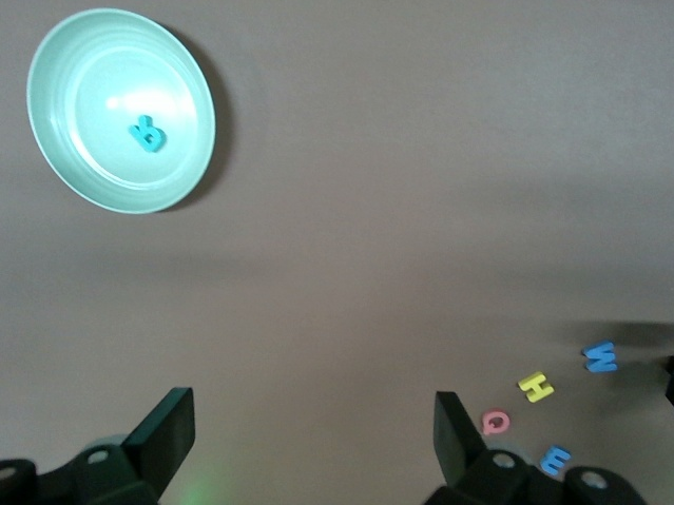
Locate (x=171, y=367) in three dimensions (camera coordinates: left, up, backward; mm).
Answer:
(215, -150, -530)

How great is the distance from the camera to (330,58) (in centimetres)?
41.4

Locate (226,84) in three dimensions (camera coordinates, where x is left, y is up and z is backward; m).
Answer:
(0.115, 0.175, -0.427)

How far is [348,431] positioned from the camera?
0.539 metres

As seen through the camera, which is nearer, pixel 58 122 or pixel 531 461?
pixel 58 122

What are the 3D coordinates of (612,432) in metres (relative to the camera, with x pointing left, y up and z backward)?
(-0.352, -0.230, -0.512)

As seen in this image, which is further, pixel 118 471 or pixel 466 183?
pixel 466 183

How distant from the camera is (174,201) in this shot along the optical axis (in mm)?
436

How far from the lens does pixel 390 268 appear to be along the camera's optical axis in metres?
0.471

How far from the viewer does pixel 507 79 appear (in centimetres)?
40.8

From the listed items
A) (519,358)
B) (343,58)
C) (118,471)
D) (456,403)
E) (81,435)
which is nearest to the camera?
(118,471)

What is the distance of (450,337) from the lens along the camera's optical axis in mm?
491

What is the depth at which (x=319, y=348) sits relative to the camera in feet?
1.663

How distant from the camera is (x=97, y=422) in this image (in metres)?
0.563

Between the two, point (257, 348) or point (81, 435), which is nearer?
point (257, 348)

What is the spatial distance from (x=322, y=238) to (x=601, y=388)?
0.391 metres

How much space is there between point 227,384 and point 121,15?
428mm

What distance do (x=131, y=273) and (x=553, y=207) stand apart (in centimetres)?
49.3

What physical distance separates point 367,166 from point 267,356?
0.872 feet

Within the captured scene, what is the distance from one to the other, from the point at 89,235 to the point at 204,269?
0.468ft

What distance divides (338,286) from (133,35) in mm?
336

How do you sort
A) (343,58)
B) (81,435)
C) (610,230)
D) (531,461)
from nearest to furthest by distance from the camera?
1. (343,58)
2. (610,230)
3. (531,461)
4. (81,435)

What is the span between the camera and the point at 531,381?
1.614 ft
